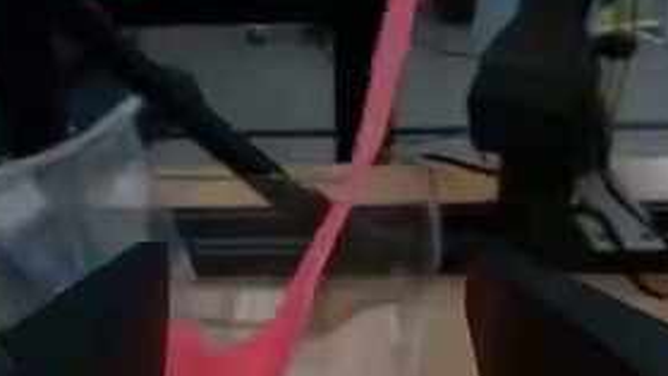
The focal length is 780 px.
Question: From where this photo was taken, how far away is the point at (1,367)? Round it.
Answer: The depth is 7 centimeters.

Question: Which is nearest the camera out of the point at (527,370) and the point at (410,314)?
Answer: The point at (527,370) is closer to the camera.

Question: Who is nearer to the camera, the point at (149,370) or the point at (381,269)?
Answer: Closer: the point at (149,370)

